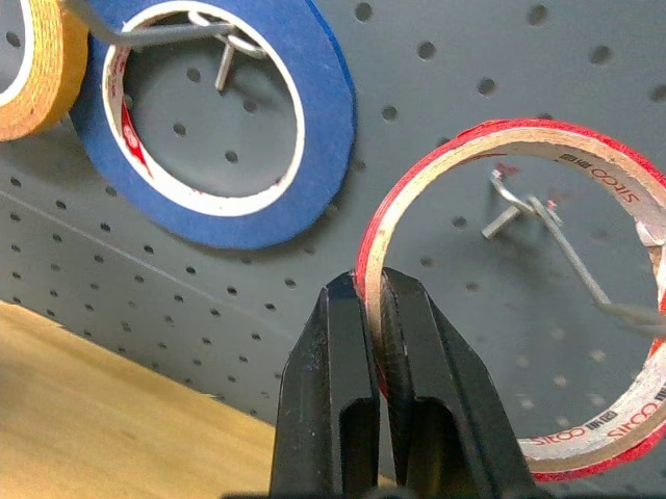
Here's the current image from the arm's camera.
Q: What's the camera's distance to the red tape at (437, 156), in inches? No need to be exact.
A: 3
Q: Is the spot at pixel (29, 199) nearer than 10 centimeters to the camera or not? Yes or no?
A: No
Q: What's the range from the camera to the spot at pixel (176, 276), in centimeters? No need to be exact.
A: 22
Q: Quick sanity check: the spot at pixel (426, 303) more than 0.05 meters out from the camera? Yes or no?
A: Yes
